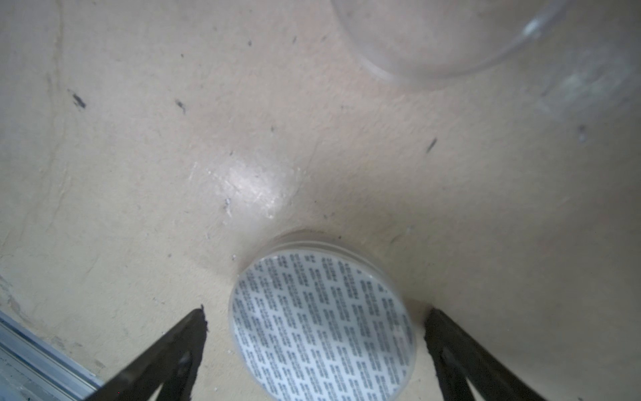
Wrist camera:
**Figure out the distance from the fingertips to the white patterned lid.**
0.3 cm

